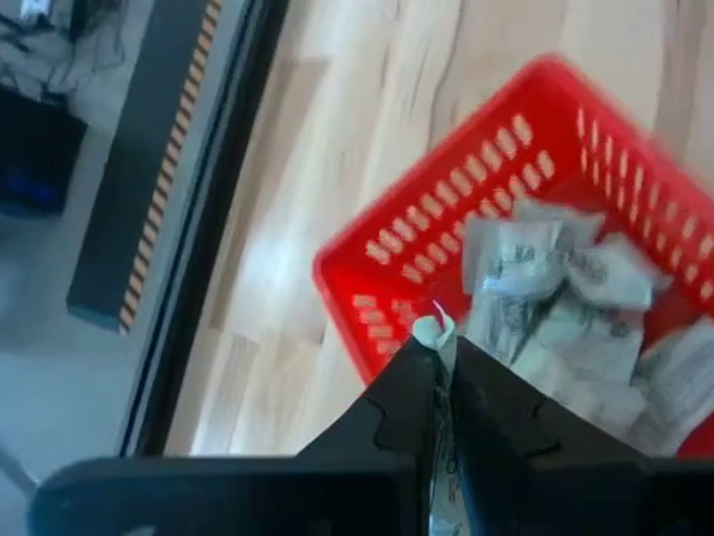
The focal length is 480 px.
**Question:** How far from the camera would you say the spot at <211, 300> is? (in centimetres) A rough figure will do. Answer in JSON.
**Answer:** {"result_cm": 30}

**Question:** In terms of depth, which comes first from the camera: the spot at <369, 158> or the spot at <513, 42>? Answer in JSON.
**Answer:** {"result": "spot at <513, 42>"}

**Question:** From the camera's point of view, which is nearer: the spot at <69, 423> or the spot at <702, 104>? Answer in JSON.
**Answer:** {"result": "spot at <702, 104>"}

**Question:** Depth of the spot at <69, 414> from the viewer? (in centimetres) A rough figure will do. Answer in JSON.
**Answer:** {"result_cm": 193}

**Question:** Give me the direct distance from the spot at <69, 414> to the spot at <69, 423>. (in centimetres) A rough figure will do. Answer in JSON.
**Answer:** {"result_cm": 3}

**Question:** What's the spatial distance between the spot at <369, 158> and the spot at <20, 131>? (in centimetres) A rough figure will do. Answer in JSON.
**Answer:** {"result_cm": 242}

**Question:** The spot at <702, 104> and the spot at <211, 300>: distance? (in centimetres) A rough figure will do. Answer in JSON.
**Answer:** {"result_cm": 26}

